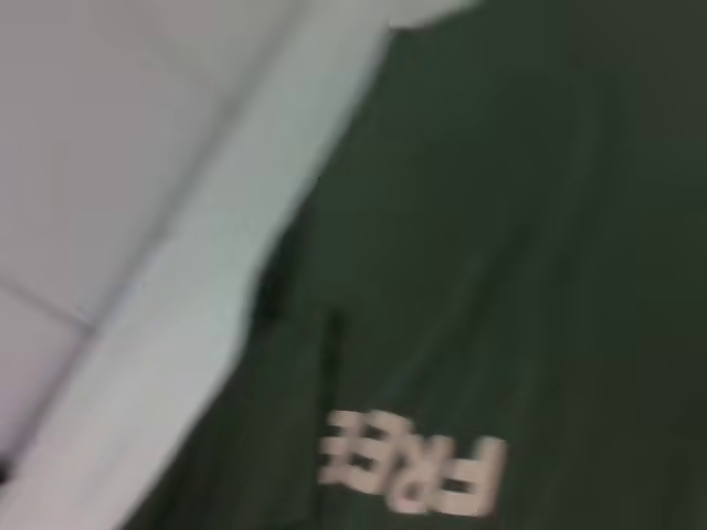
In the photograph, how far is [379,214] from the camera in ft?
2.07

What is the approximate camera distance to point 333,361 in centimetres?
54.3

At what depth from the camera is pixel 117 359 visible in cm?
84.1

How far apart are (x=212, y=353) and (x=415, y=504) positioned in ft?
1.13

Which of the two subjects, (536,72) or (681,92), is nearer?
(681,92)

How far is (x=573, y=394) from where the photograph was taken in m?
0.38

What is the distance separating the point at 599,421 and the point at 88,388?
677mm

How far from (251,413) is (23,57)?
0.58 m

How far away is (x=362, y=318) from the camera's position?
552mm

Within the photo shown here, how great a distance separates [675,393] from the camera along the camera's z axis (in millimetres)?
340

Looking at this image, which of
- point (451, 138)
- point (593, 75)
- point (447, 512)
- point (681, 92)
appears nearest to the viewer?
point (447, 512)

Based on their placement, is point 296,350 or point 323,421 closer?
point 323,421

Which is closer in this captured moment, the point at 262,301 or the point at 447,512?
the point at 447,512

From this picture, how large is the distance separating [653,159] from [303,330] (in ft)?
1.03

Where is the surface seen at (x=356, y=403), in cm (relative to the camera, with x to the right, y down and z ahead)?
(-0.3, 10.1, 49.6)

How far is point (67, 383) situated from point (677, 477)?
0.78 metres

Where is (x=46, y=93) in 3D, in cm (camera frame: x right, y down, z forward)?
(-40.1, -22.3, 86.4)

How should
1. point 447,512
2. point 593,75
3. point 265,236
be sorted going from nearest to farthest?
point 447,512
point 593,75
point 265,236

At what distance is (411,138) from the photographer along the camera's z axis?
67.9cm

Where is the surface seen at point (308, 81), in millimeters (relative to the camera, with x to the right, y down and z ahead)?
(-76, -274, 987)

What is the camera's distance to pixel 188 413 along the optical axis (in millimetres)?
655

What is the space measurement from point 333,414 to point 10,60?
64.5 centimetres

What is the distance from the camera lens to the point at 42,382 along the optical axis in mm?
862
